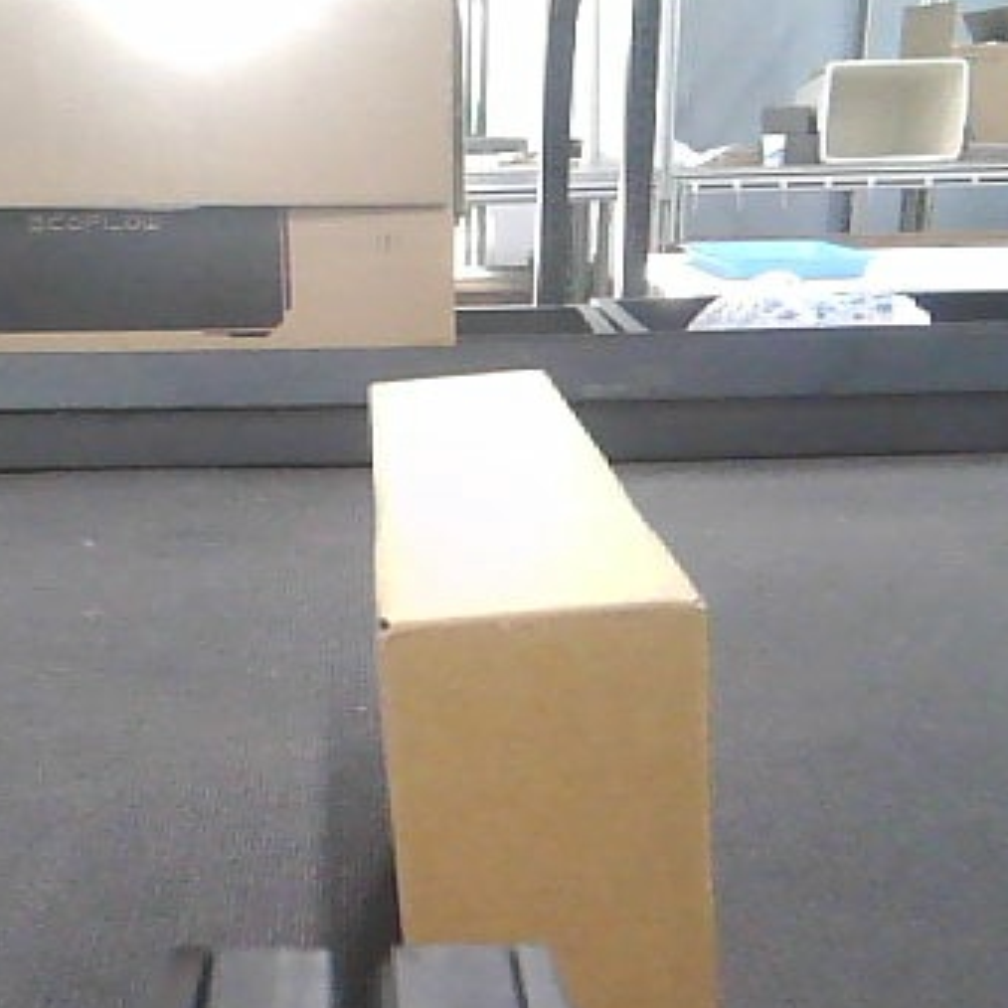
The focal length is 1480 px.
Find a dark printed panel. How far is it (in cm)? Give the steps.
Pixel: (96, 272)
Endpoints: (94, 208), (95, 328)
Size in the image = sqrt((95 - 94)**2 + (328 - 208)**2) = 120 px
Real size ~ 7.4 cm
Distance from the camera = focal length * real size / size in the image = 1480 * 7.4 / 120 = 91.3 cm
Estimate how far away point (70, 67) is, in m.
0.914
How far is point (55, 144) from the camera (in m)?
0.926
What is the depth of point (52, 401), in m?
0.947
